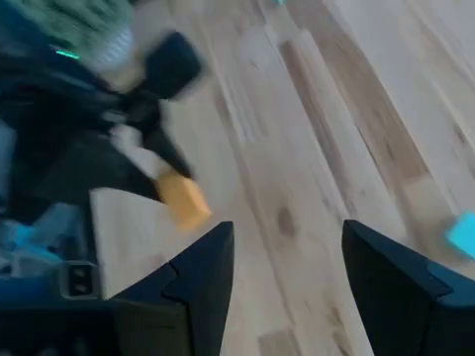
In the end effector frame, the vertical misalignment between the approach axis and the small teal block at pixel 474,235 is 80 millimetres down.
With respect to the gripper tips, the lateral displacement of the orange block at pixel 179,191 is 83 millimetres to the left.
For the fingertips to be even with the small teal block at pixel 474,235, the arm must advance 133 millimetres.
The lateral correction needed for the small teal block at pixel 474,235 is to the right.
